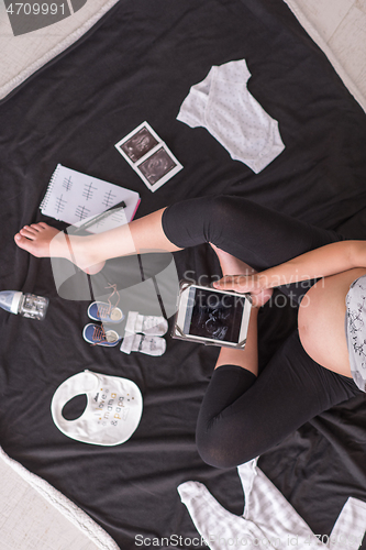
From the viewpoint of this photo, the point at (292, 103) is 1.46 m away.
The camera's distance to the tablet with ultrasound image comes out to 1.12 m.
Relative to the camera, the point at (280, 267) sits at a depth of 1.09 m.
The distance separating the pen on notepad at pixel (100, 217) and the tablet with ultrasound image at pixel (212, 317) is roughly 0.49 m.
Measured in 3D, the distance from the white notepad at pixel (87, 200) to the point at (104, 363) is 0.49 m.
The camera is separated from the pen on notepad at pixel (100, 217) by 1.39 m.
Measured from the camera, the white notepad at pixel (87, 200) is 1.41 m away.
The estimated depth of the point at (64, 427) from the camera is 1.32 m.
